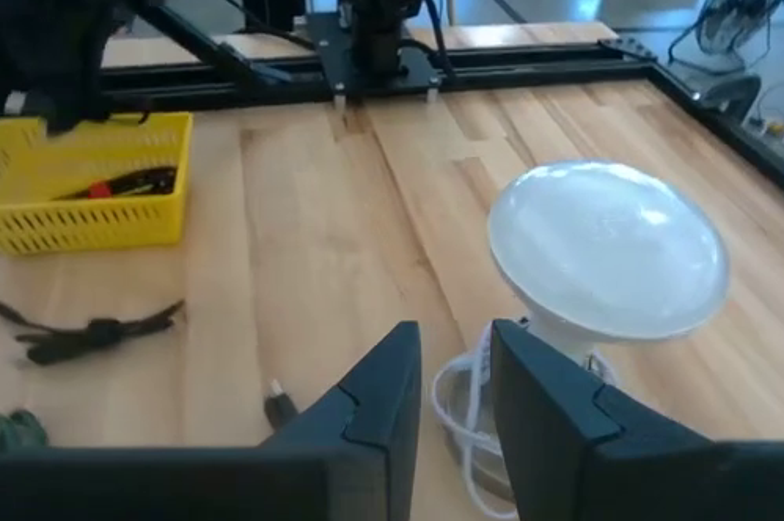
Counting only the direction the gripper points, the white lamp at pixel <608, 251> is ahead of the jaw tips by 82 mm.
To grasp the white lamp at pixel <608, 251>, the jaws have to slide right.
